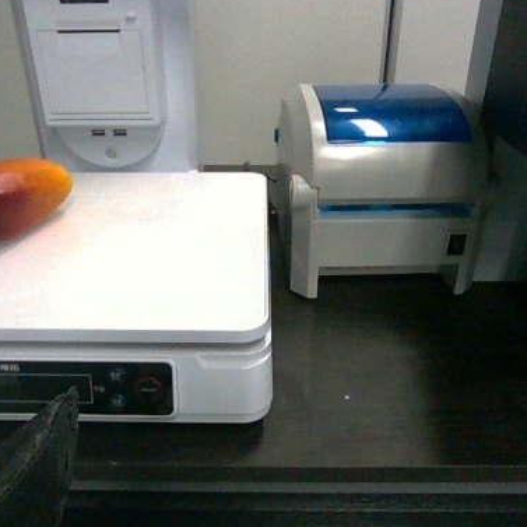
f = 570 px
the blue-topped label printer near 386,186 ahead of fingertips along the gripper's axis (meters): 0.384
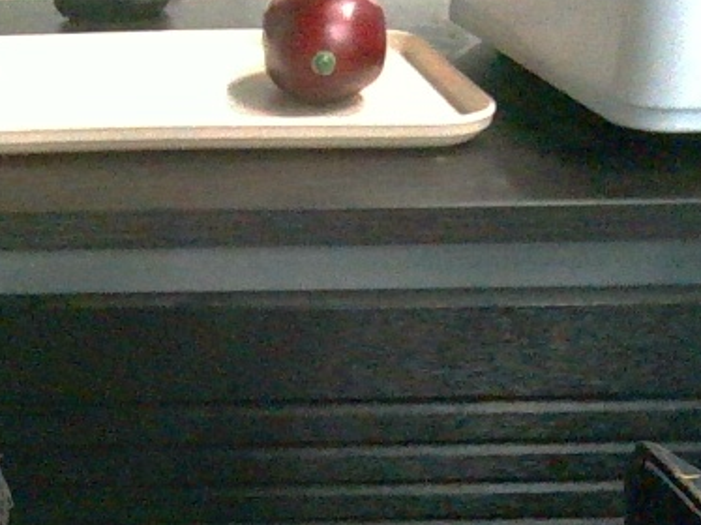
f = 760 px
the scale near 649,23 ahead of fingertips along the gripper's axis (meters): 0.217
